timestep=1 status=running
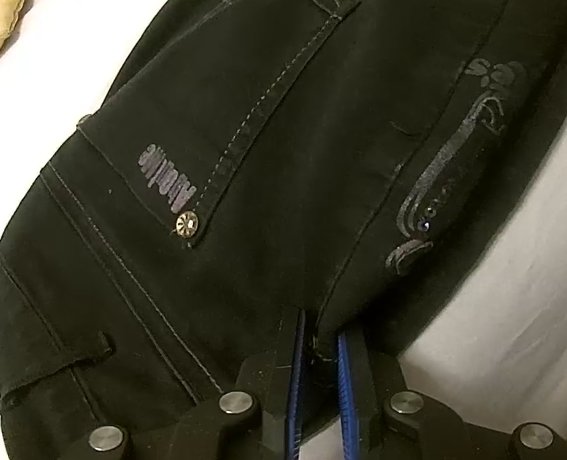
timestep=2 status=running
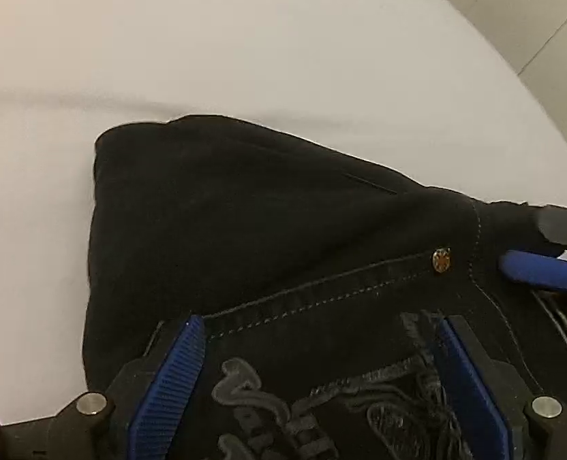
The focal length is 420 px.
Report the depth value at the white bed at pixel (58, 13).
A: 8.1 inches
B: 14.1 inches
A: 8.1 inches
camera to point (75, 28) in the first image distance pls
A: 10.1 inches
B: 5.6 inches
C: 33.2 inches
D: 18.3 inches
D: 18.3 inches
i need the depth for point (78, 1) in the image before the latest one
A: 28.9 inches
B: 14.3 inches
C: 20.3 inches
C: 20.3 inches
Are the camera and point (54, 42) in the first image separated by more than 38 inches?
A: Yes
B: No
B: No
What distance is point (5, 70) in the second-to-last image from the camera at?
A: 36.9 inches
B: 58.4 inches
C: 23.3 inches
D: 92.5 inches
C: 23.3 inches
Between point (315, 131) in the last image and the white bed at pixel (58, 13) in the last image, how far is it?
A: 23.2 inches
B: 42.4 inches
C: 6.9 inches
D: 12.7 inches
C: 6.9 inches
